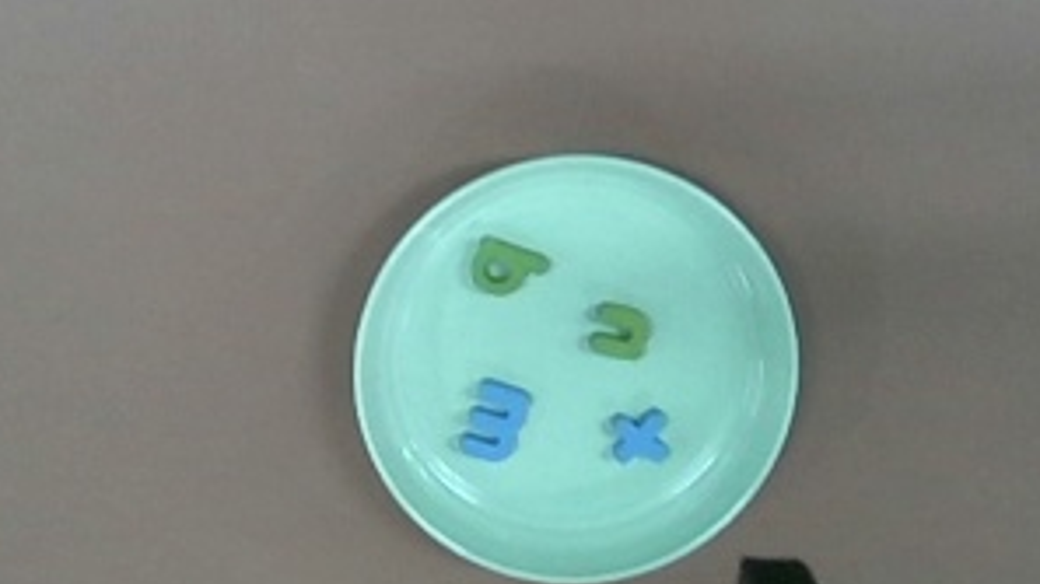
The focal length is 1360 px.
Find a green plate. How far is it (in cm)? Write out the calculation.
Pixel: (576, 344)
Endpoints: (355, 368), (796, 368)
Span in pixels = 796 − 355 = 441 px
True span ≈ 19.9 cm
Distance from the camera = focal length × true span ÷ span in pixels = 1360 × 19.9 ÷ 441 = 61.4 cm
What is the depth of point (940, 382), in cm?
64.2
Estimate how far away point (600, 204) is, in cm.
62.0
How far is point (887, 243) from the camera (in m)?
0.633
